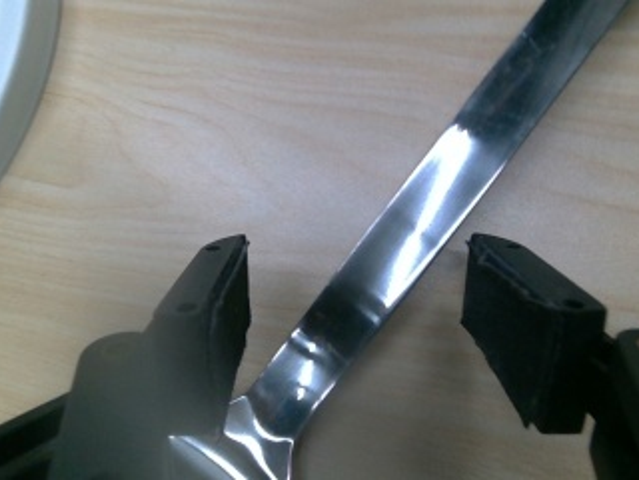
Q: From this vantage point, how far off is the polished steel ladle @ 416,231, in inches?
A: 4.2 in
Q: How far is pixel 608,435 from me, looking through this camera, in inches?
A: 2.5 in
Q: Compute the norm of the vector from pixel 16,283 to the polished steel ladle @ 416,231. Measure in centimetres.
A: 12.3 cm
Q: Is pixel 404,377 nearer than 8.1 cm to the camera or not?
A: no
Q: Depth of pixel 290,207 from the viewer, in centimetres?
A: 12.3 cm
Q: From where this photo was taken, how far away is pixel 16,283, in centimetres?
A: 13.5 cm
